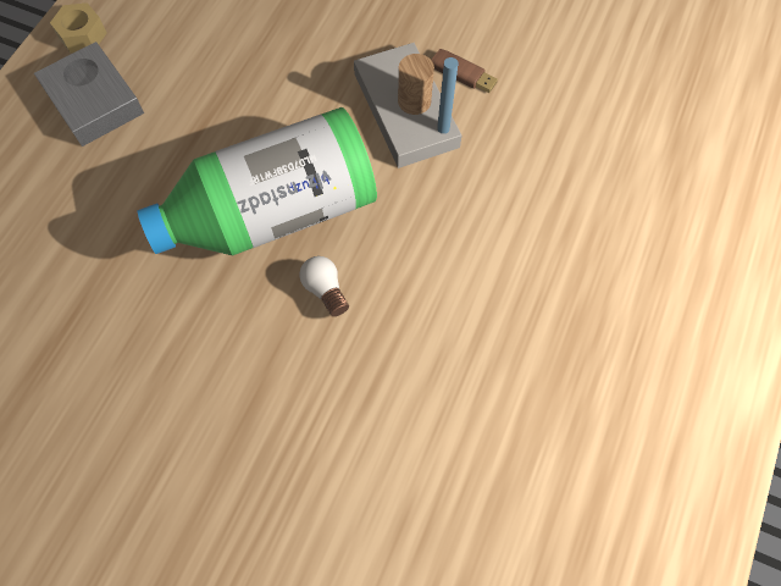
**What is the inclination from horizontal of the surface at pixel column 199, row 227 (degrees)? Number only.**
60

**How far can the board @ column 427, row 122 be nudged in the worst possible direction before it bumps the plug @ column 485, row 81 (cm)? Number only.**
0.8

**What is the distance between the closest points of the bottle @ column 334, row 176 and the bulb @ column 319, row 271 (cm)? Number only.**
2.0

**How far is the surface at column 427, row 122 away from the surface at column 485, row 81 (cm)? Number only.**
6.3

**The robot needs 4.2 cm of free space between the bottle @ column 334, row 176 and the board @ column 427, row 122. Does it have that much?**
no

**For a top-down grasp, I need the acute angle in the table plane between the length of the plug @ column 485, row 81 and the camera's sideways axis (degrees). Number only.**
32

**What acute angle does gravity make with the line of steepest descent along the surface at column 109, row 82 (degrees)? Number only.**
90

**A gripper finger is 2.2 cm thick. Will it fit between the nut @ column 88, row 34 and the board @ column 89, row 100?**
no

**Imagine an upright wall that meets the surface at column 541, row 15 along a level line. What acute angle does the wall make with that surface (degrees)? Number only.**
90

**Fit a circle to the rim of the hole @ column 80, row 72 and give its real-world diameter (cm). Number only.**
2.5

